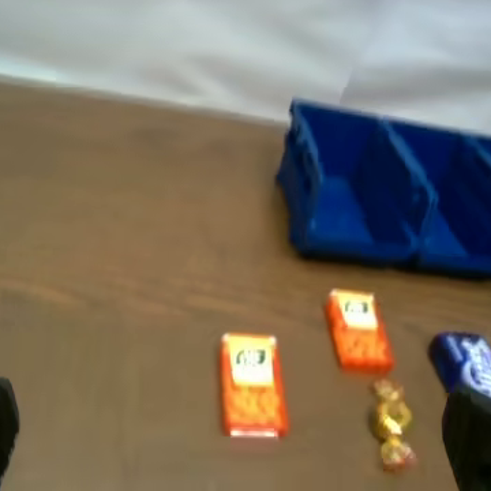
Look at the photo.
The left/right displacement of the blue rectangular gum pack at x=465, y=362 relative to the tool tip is 15.9 cm right.
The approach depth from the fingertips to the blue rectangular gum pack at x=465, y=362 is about 17.7 cm.
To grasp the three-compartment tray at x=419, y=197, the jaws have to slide right.
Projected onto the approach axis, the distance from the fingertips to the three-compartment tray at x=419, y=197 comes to 28.6 cm.
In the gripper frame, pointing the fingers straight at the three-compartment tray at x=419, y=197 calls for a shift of 14.7 cm right and 5.3 cm down.
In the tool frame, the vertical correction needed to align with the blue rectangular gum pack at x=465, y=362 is 13.4 cm down.
